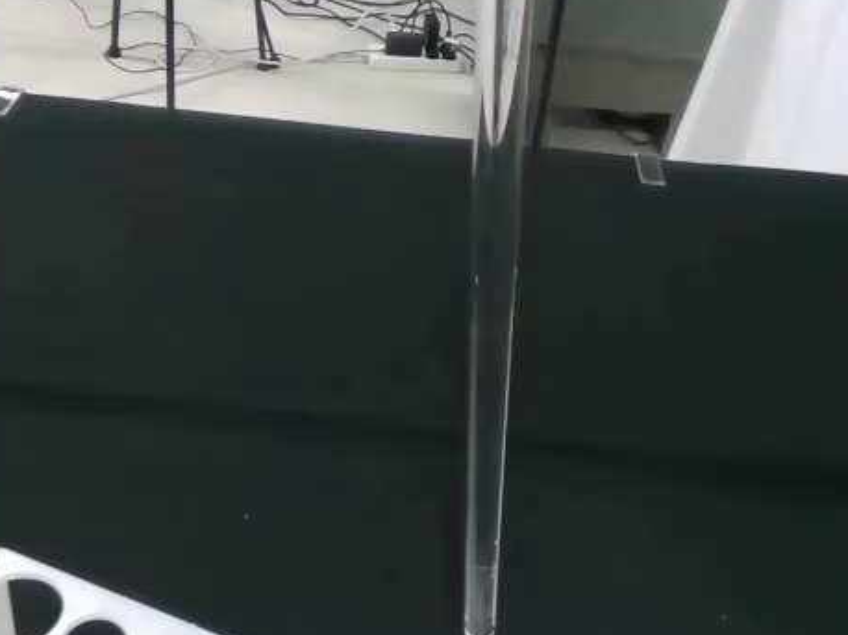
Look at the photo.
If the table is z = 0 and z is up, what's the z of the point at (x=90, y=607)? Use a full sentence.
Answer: Relative to the table, the height of the point at (x=90, y=607) is 9 cm.
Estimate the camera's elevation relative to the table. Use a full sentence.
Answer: The camera is 42 cm above the table.
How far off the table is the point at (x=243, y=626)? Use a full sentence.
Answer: The point at (x=243, y=626) is 0 cm above the table.
